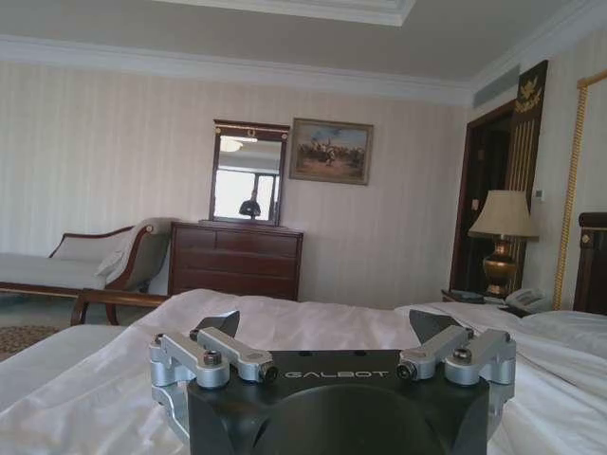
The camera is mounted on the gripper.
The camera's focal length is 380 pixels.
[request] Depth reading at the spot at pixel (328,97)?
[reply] 366 centimetres
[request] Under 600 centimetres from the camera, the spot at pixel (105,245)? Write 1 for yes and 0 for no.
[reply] 1
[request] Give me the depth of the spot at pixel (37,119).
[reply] 356 centimetres
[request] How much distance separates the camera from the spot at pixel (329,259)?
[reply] 374 centimetres
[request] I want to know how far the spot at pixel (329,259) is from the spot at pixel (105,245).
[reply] 214 centimetres
